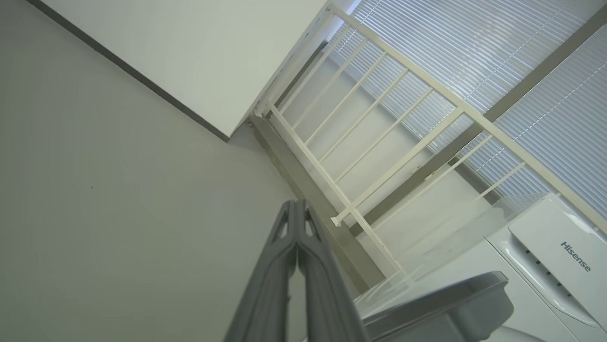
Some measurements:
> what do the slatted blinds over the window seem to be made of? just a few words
thin metal or plastic slats
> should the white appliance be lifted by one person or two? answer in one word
two
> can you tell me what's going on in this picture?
a tilted view of a room with a plain grey floor, a white railing, a window with blinds and a white appliance, with a gripper's grey fingers in the foreground.
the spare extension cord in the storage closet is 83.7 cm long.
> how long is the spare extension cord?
the spare extension cord is 83.7 cm long.
> how far is it pixel column 211, row 110 to the white Hisense appliance seen at column 559, row 257
Give it in inches. A rough figure will do. Say it as you would aloud.
fifty-two inches
